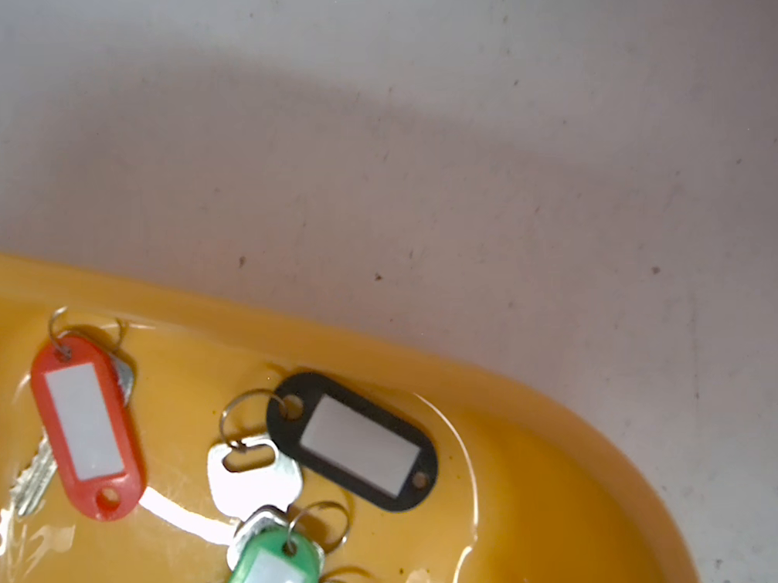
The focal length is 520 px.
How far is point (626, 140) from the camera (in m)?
0.13
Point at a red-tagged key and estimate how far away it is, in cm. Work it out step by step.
Position in the image: (75, 381)
Edges: (61, 335), (111, 520)
Span in pixels = sqrt((111 - 61)**2 + (520 - 335)**2) = 192 px
Physical span ~ 5.0 cm
Distance from the camera = focal length * physical span / span in pixels = 520 * 5.0 / 192 = 13.5 cm
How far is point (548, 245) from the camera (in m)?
0.13
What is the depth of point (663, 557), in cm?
7.9
